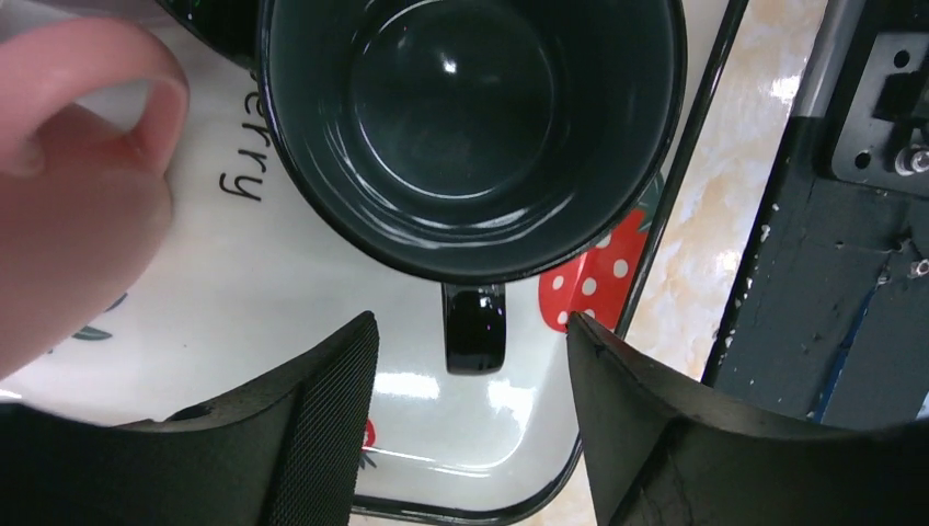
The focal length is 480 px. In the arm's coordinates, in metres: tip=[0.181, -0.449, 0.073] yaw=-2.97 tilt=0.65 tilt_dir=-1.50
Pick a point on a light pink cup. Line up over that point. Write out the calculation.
Light pink cup: at (85, 196)
Spot straight below the gripper: (472, 324)
Offset right in the image ≈ -0.105 m
Offset up in the image ≈ 0.040 m
Image right, in the arm's axes = (cos(yaw), sin(yaw)) = (cos(-2.97), sin(-2.97)) = (-0.985, -0.171)
Image up, in the arm's axes = (-sin(yaw), cos(yaw)) = (0.171, -0.985)
Move = offset right × image right + offset up × image up = -0.105 × (-0.985, -0.171) + 0.040 × (0.171, -0.985) = (0.110, -0.021) m
New position = tip + move = (0.181, -0.449) + (0.110, -0.021) = (0.291, -0.470) m
Length of the move = √(0.110² + (-0.021)²) = 0.112 m
Already lined up (within 0.02 m)? 0.112 ≥ 0.02, so no
